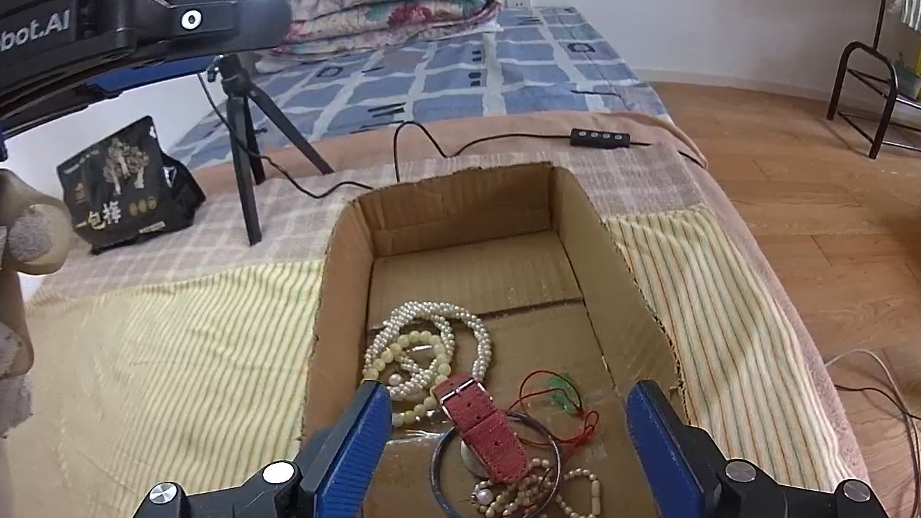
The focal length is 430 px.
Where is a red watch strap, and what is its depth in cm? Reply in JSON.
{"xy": [484, 425], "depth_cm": 17.1}
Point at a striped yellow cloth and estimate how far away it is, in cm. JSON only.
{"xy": [170, 370], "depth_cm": 27.0}
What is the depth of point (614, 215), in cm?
36.8
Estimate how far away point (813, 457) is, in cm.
19.3
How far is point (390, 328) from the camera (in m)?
0.269
